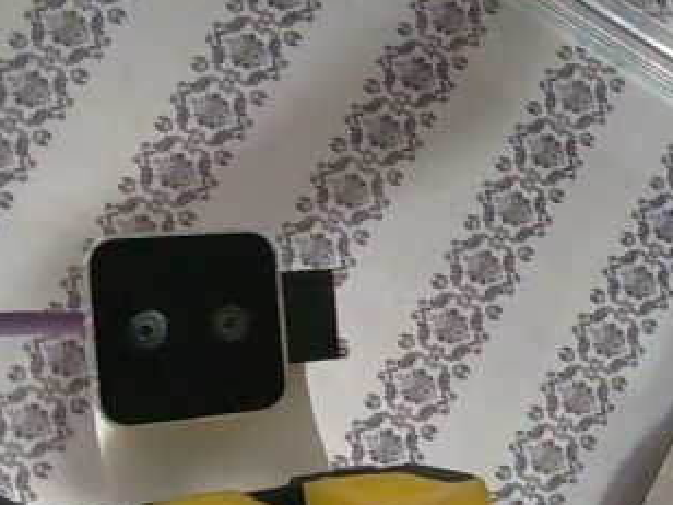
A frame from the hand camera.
### How far does pixel <204, 261> lie from the point of view of this shot (centimetres)? Roughly is fine. Don't use digits.
Nineteen centimetres

### How far does pixel <540, 357> lie from the point of view of this shot (centimetres)? Roughly is fine. Don't use digits.
Seventy-five centimetres

### How far does pixel <571, 182> lie from the point of view of this shot (centimetres)? Roughly is fine. Don't use digits.
Seventy-seven centimetres

